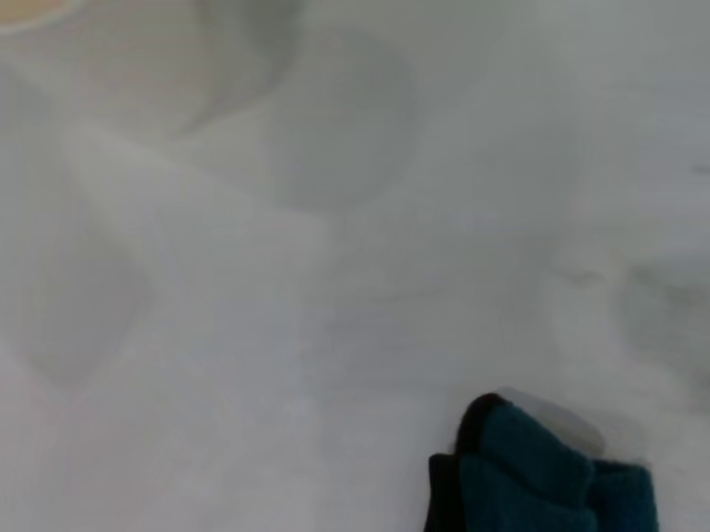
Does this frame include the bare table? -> Yep
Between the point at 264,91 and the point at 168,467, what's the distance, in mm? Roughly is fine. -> 146
